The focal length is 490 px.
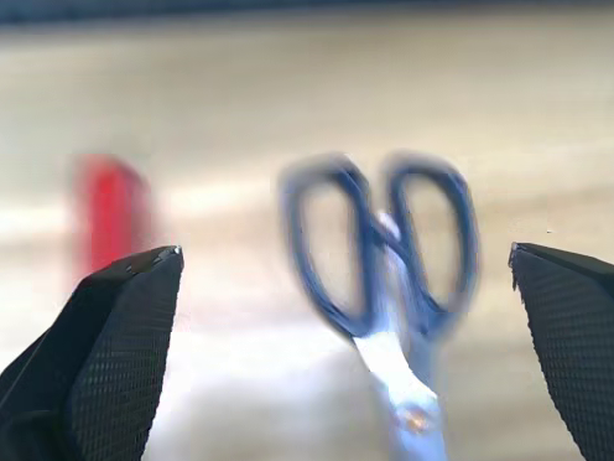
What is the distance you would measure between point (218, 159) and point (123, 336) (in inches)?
6.20

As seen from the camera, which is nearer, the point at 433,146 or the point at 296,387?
the point at 296,387

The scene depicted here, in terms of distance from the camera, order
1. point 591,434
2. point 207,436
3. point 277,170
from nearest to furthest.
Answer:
point 591,434 < point 207,436 < point 277,170

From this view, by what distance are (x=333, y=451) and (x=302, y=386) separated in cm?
2.6

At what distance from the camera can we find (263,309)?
20.0 centimetres

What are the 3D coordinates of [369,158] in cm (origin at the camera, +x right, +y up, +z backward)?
(3.0, 3.4, -23.1)

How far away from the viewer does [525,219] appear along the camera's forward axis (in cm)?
22.9

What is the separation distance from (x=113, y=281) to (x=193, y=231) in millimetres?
133

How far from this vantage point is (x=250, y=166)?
0.731 feet

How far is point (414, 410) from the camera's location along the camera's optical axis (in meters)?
0.191

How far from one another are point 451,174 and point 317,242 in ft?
0.245

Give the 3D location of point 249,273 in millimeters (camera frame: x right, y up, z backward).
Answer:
(-24, -18, -205)

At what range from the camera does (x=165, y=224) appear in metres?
0.208

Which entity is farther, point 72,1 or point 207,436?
point 72,1

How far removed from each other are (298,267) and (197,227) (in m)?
0.046

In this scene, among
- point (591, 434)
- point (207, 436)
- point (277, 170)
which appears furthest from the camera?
point (277, 170)

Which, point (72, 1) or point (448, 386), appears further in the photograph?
point (72, 1)

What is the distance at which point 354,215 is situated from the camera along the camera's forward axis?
21.9cm

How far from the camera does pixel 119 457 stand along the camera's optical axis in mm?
71

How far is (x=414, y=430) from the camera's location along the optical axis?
18.8cm

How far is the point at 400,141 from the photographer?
237 mm

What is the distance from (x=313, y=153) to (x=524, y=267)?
0.470 feet

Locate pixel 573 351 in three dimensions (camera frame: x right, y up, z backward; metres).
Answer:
(0.045, -0.020, -0.082)
